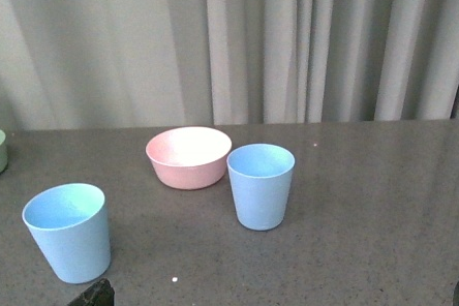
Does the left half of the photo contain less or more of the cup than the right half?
More.
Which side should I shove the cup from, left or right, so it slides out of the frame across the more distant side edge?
Left.
